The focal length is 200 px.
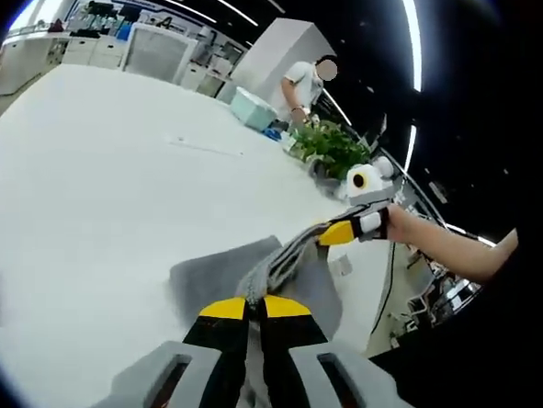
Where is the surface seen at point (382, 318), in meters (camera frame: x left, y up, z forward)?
(-1.467, -1.461, 1.896)

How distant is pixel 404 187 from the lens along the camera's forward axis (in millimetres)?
5694

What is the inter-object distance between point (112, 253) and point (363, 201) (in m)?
0.36

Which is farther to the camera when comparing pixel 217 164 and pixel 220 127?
pixel 220 127

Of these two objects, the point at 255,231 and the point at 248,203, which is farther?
the point at 248,203

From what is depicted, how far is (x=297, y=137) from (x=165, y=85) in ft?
2.21

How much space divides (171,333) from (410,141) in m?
5.47

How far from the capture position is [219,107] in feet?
2.79

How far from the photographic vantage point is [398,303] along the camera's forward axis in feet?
8.01

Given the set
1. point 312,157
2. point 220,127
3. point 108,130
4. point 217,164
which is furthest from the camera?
point 312,157

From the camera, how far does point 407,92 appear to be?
7.837 ft

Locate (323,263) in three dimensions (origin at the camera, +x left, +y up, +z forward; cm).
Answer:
(-6.9, -7.7, 23.9)

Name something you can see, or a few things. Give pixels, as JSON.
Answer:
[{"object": "white table", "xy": [87, 167]}]

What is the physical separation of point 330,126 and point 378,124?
1372mm

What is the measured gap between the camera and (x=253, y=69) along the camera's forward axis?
9.713ft

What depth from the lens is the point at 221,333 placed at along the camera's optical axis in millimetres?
65

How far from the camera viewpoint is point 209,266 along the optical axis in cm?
20.3

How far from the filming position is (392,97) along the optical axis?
9.774 feet
